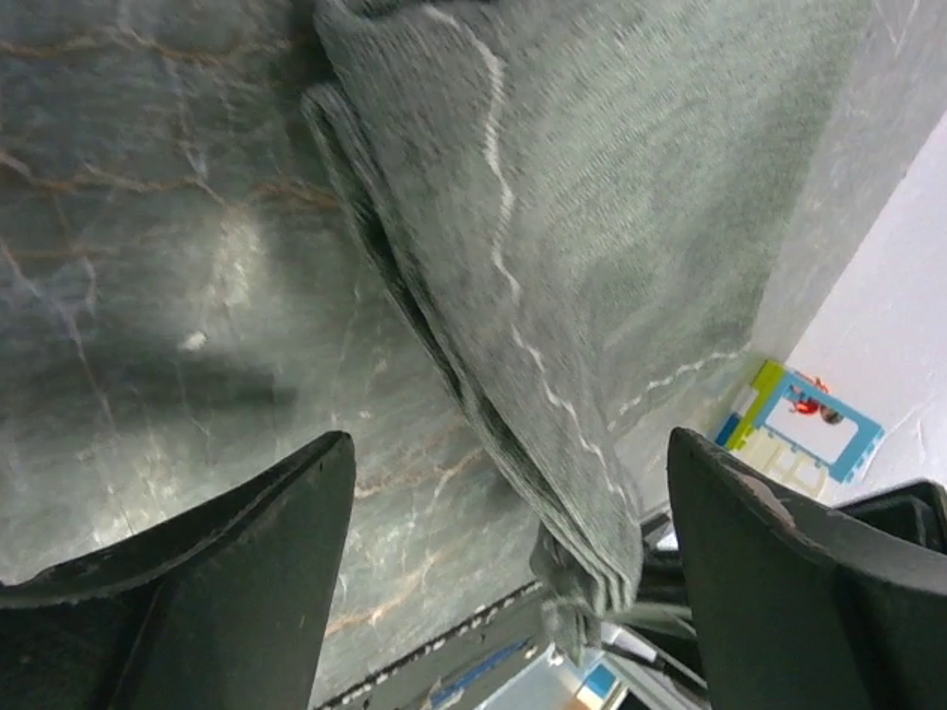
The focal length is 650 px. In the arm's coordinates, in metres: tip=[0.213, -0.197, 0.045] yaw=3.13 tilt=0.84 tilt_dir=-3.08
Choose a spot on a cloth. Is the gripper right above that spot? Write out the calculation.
Cloth: at (568, 142)
Where the gripper would land: (391, 361)
Error right in the image ≈ 0.059 m
Error up in the image ≈ 0.039 m
Image right, in the arm's axes = (cos(yaw), sin(yaw)) = (cos(3.13), sin(3.13)) = (-1.000, 0.012)
Image up, in the arm's axes = (-sin(yaw), cos(yaw)) = (-0.012, -1.000)
Move = error right × image right + error up × image up = 0.059 × (-1.000, 0.012) + 0.039 × (-0.012, -1.000) = (-0.059, -0.038) m
Target = tip + move = (0.213, -0.197) + (-0.059, -0.038) = (0.154, -0.235) m
Length of the move = √((-0.059)² + (-0.038)²) = 0.070 m
Lined up (within 0.02 m)? 0.070 ≥ 0.02, so no
